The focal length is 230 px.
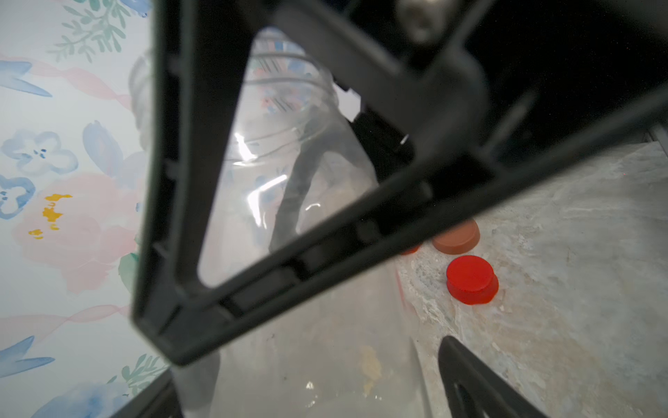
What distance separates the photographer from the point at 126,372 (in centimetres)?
43.4

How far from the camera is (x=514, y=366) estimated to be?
28.9 centimetres

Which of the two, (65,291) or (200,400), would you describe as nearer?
(200,400)

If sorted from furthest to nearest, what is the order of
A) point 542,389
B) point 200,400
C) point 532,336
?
point 532,336 → point 542,389 → point 200,400

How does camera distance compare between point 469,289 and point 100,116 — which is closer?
point 469,289

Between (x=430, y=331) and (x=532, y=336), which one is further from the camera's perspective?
(x=430, y=331)

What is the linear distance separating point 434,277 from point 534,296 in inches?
5.33

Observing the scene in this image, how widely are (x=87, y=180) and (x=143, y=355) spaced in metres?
0.32

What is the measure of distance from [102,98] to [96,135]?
0.06 meters

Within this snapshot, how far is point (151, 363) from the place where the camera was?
0.46 meters

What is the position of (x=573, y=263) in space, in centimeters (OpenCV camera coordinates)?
(34.9, 6.8, 33.4)

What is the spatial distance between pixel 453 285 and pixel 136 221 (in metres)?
0.58

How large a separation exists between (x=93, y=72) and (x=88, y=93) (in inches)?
1.46

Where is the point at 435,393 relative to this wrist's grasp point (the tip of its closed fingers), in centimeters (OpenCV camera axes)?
(14.0, 17.3, 21.3)

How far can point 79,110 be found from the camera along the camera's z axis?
0.40 meters

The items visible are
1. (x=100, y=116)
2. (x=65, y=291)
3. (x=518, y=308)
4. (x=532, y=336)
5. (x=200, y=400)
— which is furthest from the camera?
(x=100, y=116)

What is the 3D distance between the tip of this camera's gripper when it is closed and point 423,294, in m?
0.36

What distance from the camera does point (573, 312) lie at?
298 mm

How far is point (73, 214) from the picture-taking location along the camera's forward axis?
0.39 m

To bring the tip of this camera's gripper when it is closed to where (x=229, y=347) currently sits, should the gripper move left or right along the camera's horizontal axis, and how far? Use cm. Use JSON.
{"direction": "left", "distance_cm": 5.1}

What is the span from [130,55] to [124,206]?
271mm

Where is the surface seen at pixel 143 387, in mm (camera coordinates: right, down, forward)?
(-360, 316, 451)

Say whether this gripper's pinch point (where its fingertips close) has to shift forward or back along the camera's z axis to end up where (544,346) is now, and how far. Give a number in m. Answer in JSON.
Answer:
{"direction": "forward", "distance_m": 0.194}

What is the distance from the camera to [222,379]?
10.4 cm

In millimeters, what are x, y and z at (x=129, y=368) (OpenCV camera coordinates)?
(-376, 274, 438)

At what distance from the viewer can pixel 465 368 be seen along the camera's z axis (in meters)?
0.08

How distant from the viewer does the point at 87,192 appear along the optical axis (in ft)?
1.32
